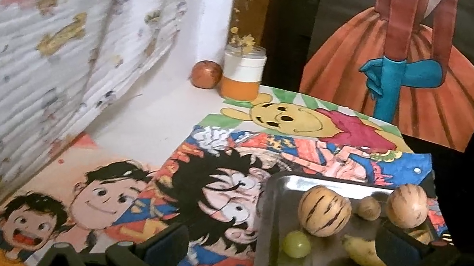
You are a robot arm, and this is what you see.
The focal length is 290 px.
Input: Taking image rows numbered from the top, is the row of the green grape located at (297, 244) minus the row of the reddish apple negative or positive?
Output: positive
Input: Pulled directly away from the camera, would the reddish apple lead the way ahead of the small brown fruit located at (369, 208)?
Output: yes
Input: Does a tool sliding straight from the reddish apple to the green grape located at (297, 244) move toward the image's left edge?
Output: no
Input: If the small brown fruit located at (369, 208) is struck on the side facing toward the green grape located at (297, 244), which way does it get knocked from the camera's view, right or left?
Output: right
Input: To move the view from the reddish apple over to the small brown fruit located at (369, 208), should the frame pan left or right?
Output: right
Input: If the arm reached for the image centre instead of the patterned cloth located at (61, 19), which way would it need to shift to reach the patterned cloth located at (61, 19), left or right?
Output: left
